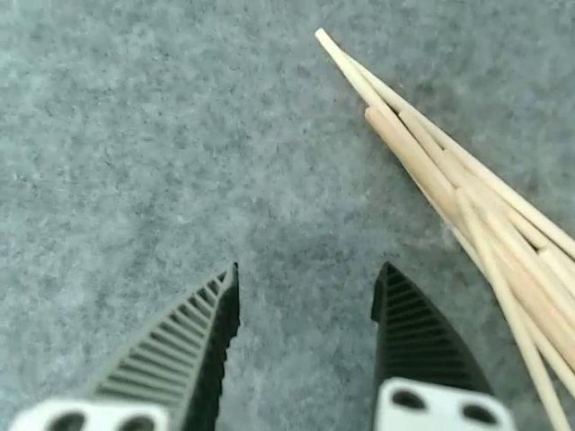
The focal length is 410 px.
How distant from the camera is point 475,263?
15.8 cm

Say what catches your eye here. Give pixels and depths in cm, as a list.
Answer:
- chopsticks [418,162]: 14.8 cm

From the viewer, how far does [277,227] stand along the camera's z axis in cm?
15.7

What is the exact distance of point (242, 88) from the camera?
0.163 metres

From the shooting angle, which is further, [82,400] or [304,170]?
[304,170]

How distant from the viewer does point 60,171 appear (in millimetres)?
155

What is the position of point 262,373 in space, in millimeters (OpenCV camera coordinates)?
(-6, 62, 156)

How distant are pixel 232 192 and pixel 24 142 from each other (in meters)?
0.081

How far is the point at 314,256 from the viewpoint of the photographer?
0.518 feet

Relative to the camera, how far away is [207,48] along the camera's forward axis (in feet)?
0.544

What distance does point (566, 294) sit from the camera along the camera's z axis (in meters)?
0.146

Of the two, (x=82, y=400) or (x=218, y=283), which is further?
(x=218, y=283)

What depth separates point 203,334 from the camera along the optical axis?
0.096 m

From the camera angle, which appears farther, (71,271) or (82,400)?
(71,271)

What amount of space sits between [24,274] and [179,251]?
5.7 cm

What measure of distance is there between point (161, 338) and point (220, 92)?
103mm

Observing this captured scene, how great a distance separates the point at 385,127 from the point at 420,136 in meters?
0.013

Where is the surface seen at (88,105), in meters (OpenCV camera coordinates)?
(-0.074, -0.041, 0.159)
